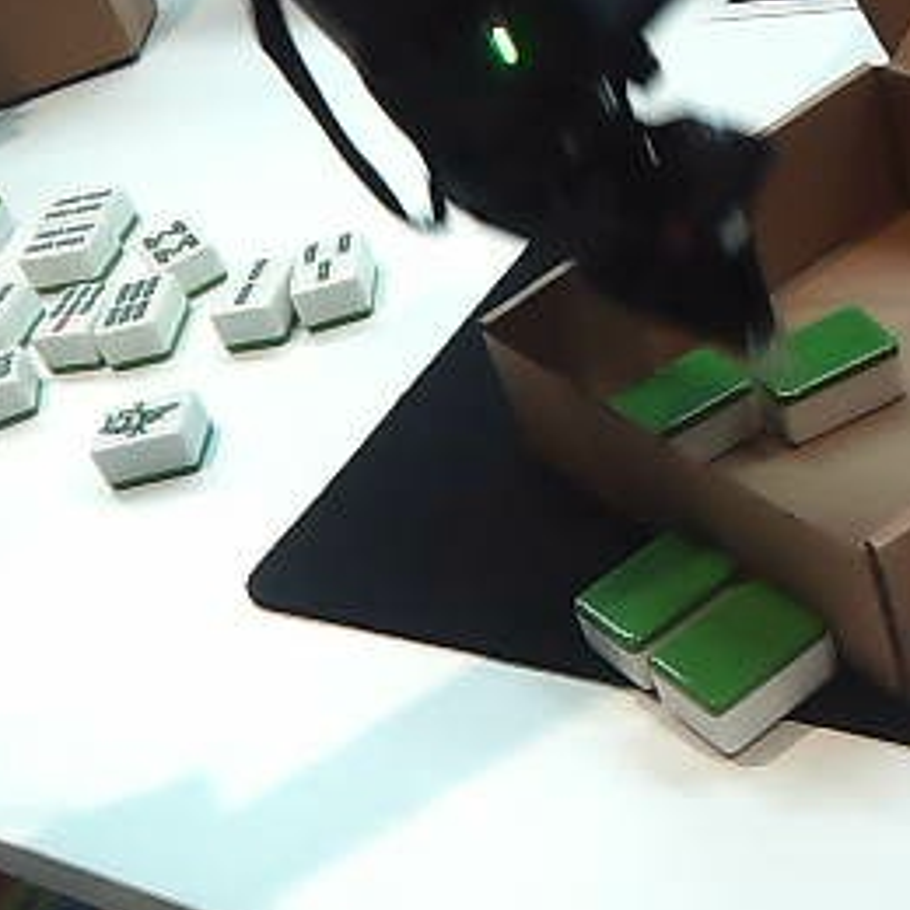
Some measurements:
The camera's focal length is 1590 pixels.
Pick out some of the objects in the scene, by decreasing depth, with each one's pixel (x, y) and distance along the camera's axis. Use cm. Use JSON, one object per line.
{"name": "white mahjong tile", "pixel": [173, 246], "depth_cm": 79.1}
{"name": "white mahjong tile", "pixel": [64, 337], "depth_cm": 76.2}
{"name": "white mahjong tile", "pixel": [141, 320], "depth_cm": 74.6}
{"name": "white mahjong tile", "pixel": [253, 306], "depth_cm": 71.7}
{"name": "white mahjong tile", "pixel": [334, 281], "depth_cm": 70.7}
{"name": "white mahjong tile", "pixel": [138, 442], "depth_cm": 66.5}

